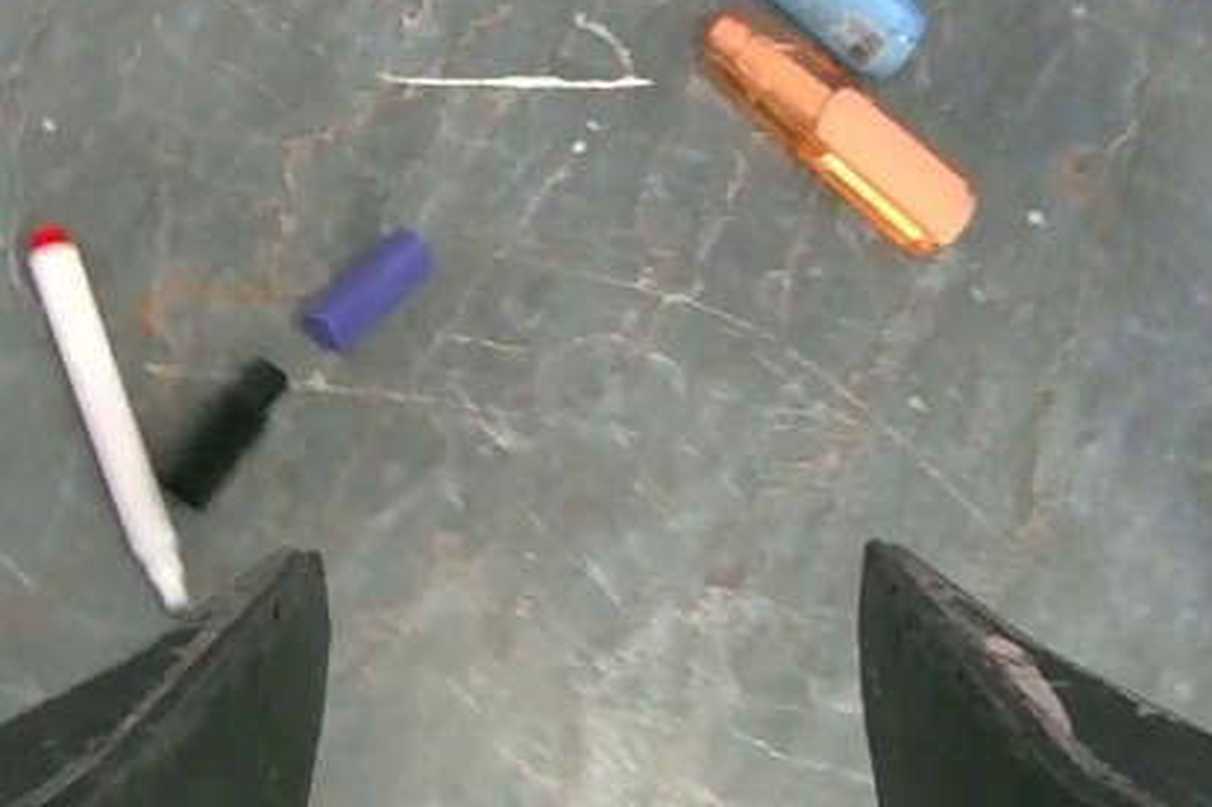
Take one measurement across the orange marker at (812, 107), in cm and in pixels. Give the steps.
Real size ≈ 8.5 cm
Opposite edges: (717, 22), (958, 237)
Apparent size = √((958 - 717)² + (237 - 22)²) = 323 px
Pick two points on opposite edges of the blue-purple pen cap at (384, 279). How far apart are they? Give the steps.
Real size ≈ 3.4 cm
Opposite edges: (312, 340), (427, 244)
Apparent size = √((427 - 312)² + (340 - 244)²) = 150 px
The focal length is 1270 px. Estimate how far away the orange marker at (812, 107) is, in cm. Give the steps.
Distance from the camera = focal length · real size / apparent size = 1270 · 8.5 / 323 = 33.4 cm
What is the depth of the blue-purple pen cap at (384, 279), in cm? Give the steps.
Distance from the camera = focal length · real size / apparent size = 1270 · 3.4 / 150 = 28.8 cm
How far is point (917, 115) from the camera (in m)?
0.357
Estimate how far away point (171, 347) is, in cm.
27.4
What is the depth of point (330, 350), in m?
0.285
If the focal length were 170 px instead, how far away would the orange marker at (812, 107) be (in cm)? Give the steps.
Distance from the camera = focal length · real size / apparent size = 170 · 8.5 / 323 = 4.5 cm
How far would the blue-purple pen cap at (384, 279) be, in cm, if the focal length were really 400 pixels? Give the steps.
Distance from the camera = focal length · real size / apparent size = 400 · 3.4 / 150 = 9.1 cm
